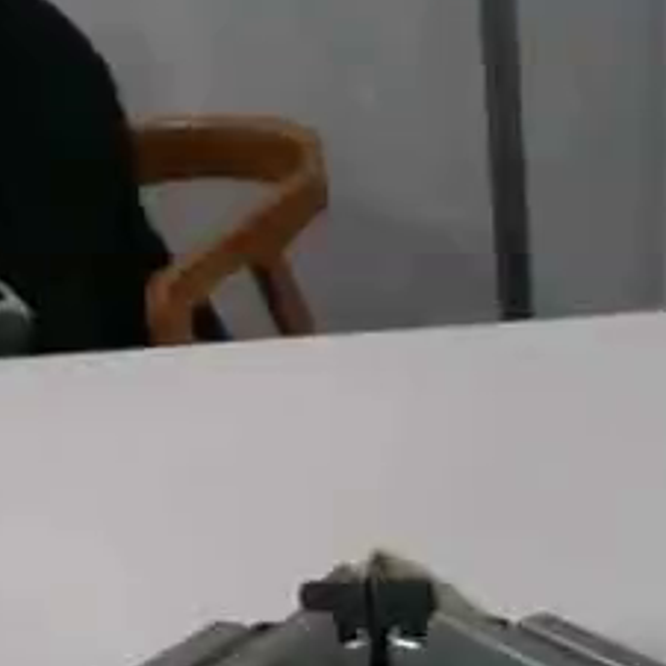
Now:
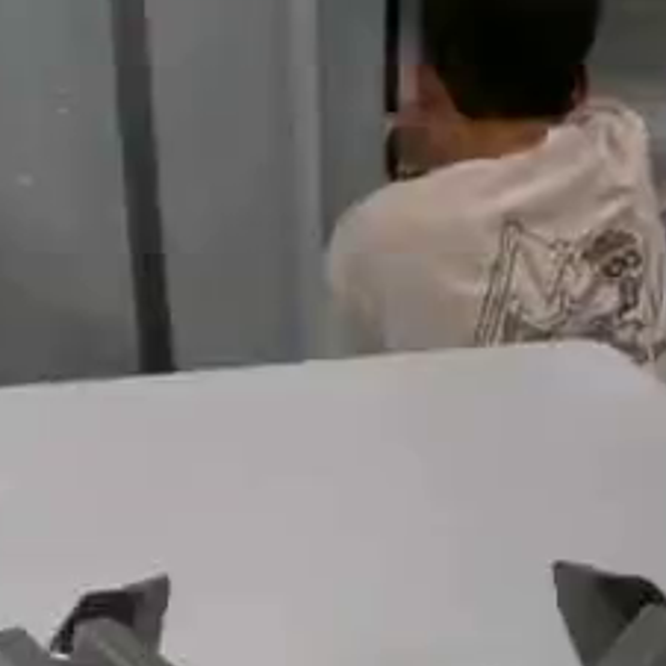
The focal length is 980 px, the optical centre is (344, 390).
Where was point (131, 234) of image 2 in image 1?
[492, 157]
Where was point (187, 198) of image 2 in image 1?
[549, 118]
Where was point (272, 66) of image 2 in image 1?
out of view
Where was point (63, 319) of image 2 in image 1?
[425, 244]
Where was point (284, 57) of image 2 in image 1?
out of view
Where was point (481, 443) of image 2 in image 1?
out of view
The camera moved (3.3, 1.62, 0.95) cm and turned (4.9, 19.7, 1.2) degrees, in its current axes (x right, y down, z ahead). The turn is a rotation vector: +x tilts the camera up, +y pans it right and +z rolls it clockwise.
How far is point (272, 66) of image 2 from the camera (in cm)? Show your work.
Match in image 1: out of view, so can't triangulate
Depth by eye ≈ 176.2 cm
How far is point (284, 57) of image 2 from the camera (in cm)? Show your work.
Match in image 1: out of view, so can't triangulate
Depth by eye ≈ 176.2 cm
